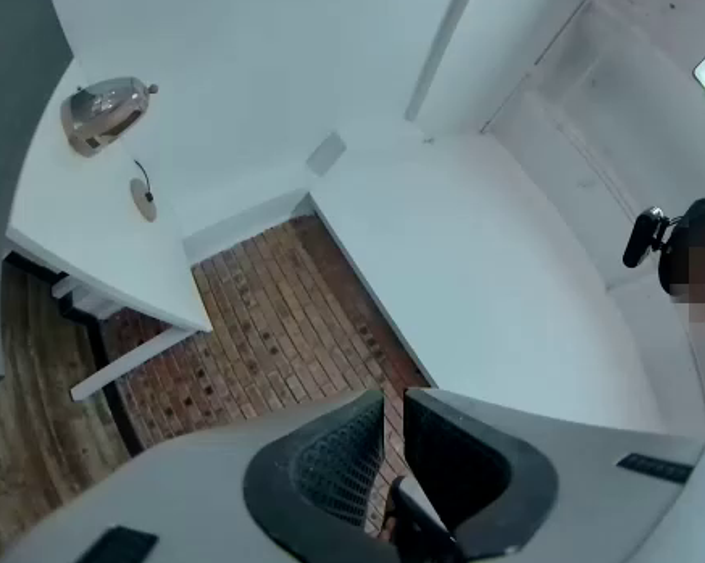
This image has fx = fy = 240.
From this vantage point, how far off is the point at (347, 191)? (in feet) A rough figure will do. Number only.
4
Which is at less depth: the point at (546, 231) or the point at (379, 113)?
point at (379, 113)
In terms of distance from the camera, by what margin does the point at (441, 150) exceed the point at (389, 244)? (in feet) A rough figure will do. Number only.
1
Range to the point at (492, 178)? (in feet) A rough figure will do. Number only.
5
